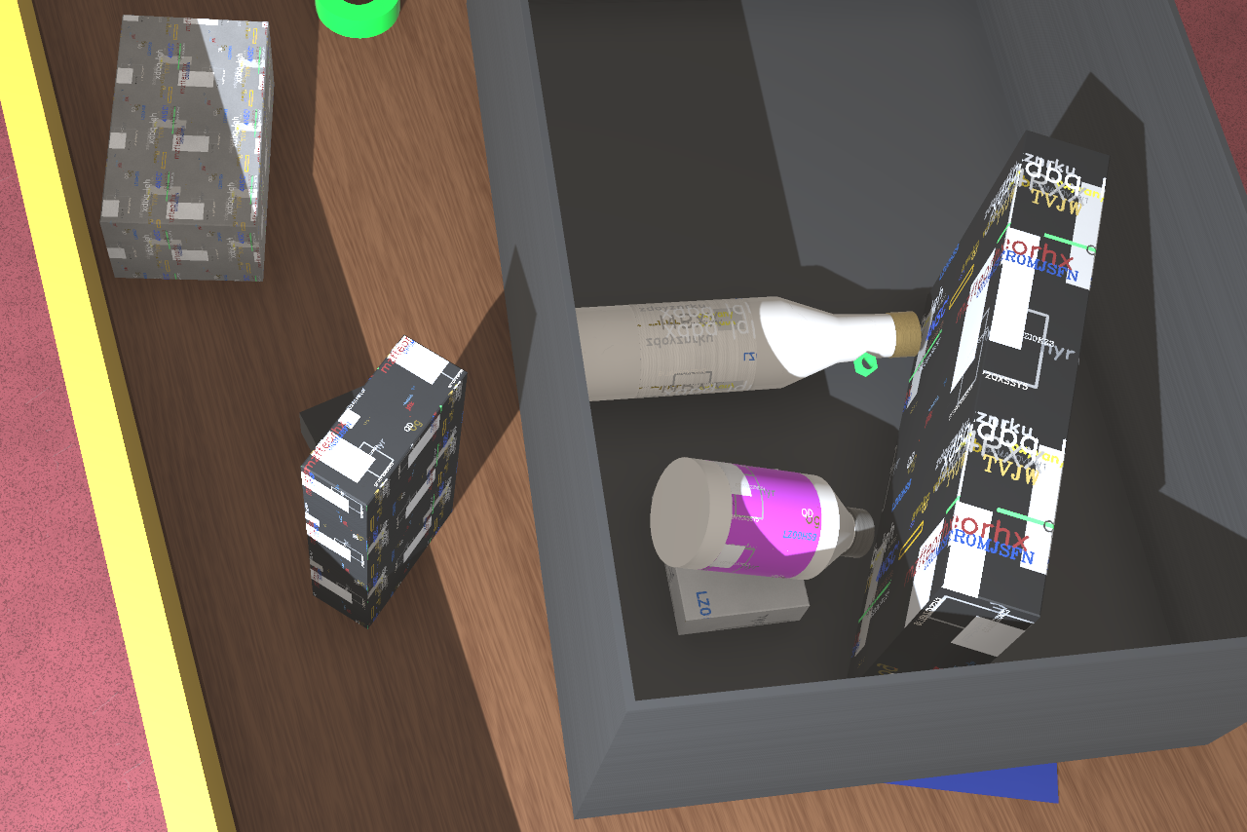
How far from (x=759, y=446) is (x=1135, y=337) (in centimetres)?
25.4

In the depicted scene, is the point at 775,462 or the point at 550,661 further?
the point at 775,462

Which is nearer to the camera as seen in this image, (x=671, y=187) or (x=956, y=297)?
(x=956, y=297)

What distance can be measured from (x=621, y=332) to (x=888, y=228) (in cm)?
24.8

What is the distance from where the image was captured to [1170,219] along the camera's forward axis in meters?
0.992

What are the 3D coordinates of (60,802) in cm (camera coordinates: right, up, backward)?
(-57.4, -39.4, -164.0)

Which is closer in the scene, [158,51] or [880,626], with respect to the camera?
[880,626]

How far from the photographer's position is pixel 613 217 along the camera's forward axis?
3.650 ft

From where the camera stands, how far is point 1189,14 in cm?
235.4

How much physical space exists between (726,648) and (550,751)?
12.5 centimetres

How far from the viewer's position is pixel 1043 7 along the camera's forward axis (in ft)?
3.735

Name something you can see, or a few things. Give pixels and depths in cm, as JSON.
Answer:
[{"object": "box", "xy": [189, 150], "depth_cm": 101.5}]

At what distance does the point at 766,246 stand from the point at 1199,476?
0.327 meters

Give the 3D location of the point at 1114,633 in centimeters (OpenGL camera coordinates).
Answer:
(31.3, -13.9, -102.3)

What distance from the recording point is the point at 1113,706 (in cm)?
86.8

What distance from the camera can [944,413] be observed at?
0.933 metres

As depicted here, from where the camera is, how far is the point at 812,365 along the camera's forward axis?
3.403 feet

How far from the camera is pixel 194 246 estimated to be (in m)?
1.015
